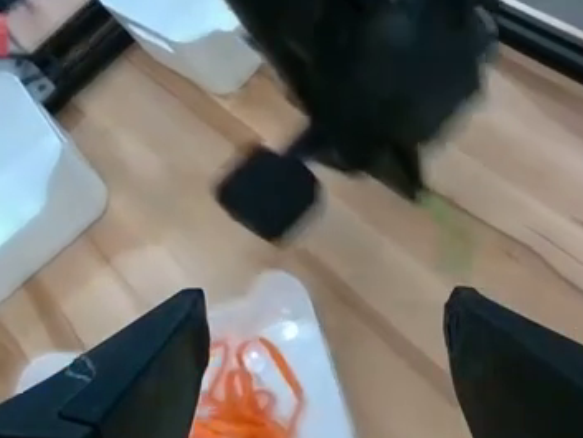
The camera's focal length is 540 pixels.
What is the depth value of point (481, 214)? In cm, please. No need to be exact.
38 cm
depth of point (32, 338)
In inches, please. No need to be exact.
17 in
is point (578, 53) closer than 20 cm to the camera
no
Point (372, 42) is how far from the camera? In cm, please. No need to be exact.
24 cm
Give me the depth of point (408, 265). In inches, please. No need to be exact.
15 in
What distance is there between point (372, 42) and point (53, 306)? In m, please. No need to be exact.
0.34 m
